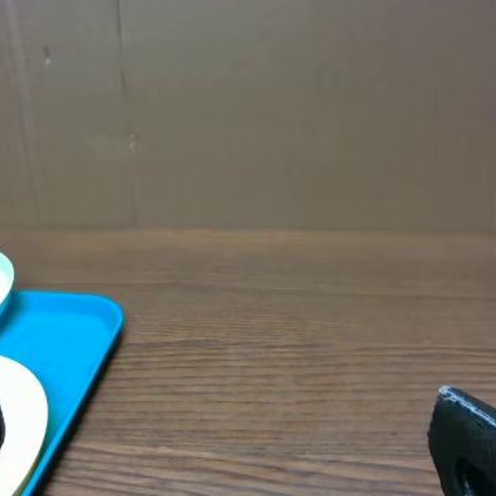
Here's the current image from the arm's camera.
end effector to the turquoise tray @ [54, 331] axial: 276 millimeters
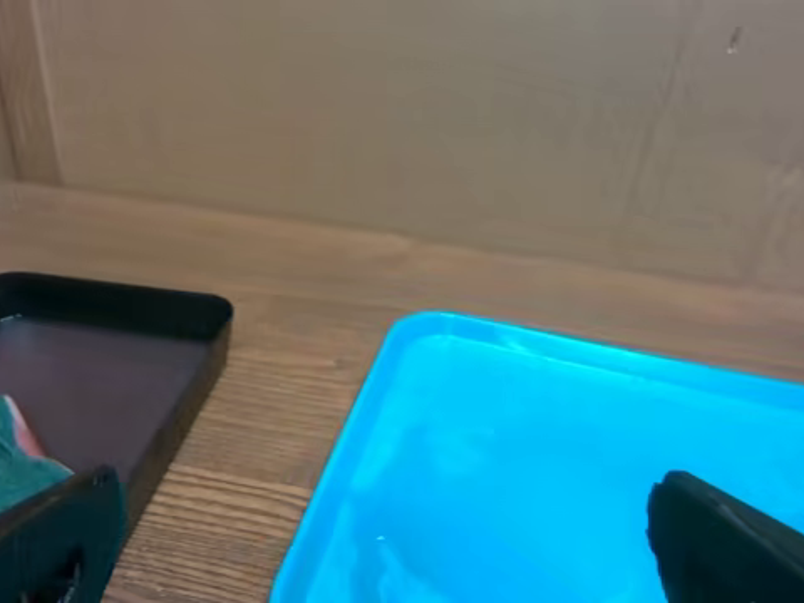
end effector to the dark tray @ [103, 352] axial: 255 millimeters
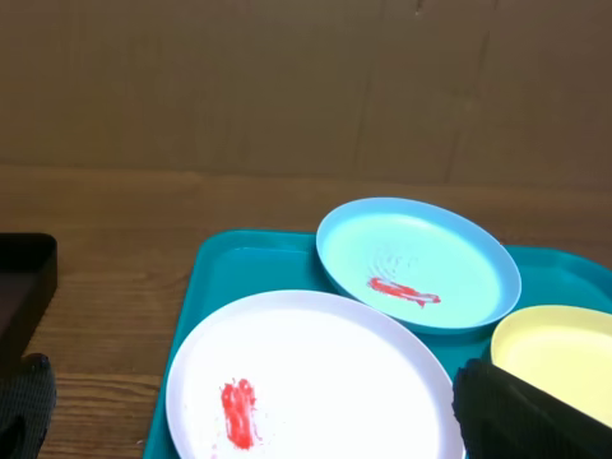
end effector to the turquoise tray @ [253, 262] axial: 291 millimeters
